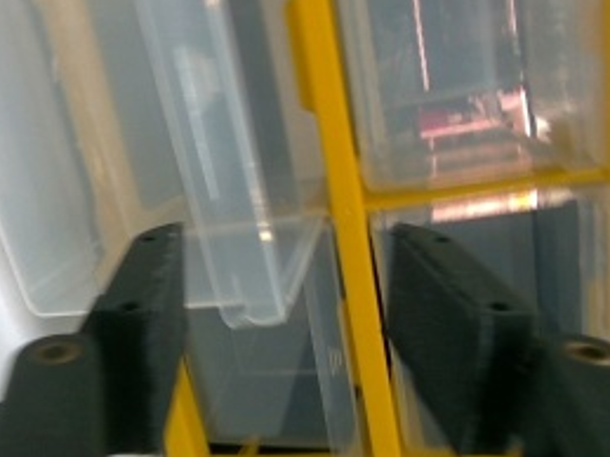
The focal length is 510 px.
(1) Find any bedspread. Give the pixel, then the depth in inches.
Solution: I don't see the bedspread anywhere in the frame.
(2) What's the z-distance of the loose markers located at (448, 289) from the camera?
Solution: I can't spot any loose markers.
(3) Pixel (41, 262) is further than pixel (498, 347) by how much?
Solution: ~4.1 inches
